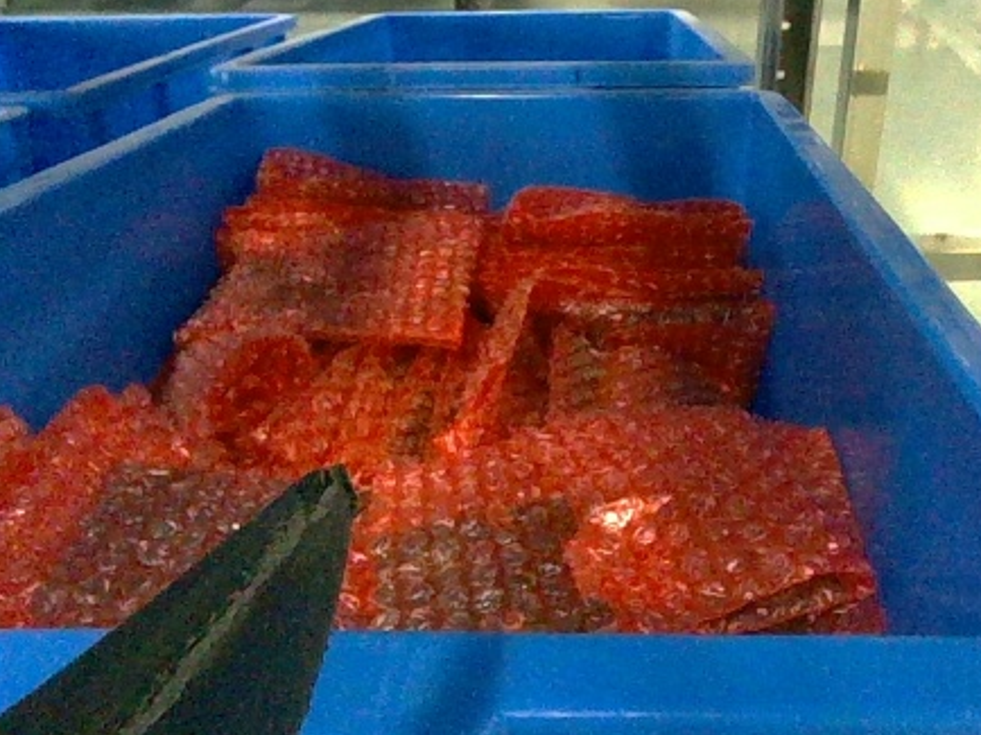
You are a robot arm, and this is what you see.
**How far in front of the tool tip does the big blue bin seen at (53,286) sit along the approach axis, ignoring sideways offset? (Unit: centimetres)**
24.0 centimeters

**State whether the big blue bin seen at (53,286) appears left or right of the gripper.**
left

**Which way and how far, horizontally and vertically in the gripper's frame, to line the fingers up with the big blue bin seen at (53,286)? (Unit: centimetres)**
left: 24.7 centimeters and down: 11.5 centimeters

